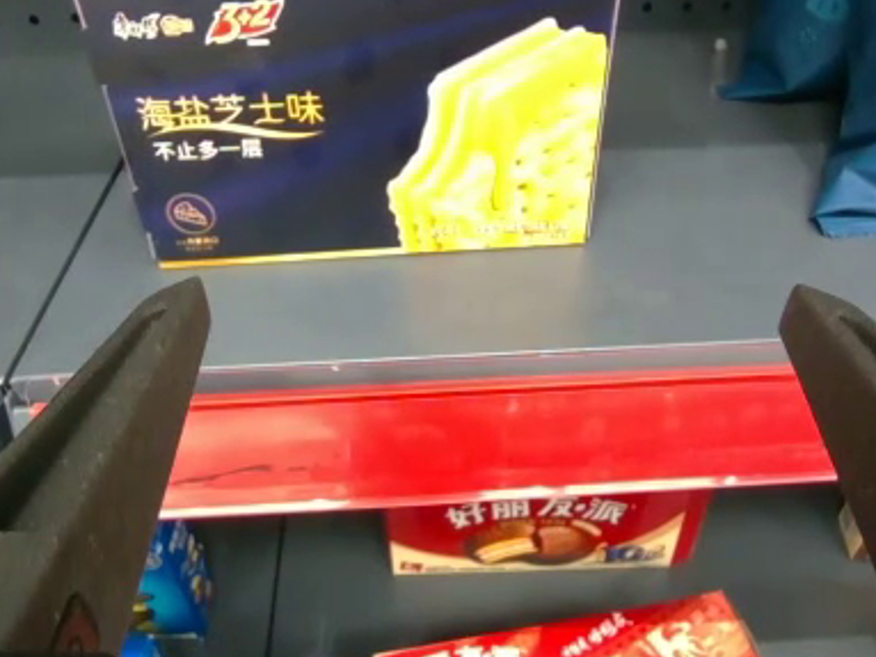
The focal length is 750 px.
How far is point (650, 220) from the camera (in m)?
0.300
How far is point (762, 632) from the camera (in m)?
0.590
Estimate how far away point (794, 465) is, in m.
0.252
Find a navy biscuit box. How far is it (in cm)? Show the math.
Location: (351, 74)
Opposite edges: (109, 103), (605, 82)
Size in the image = sqrt((605 - 109)^2 + (103 - 82)^2) = 496 px
Real size: about 16.8 cm
Depth = focal length * real size / size in the image = 750 * 16.8 / 496 = 25.4 cm
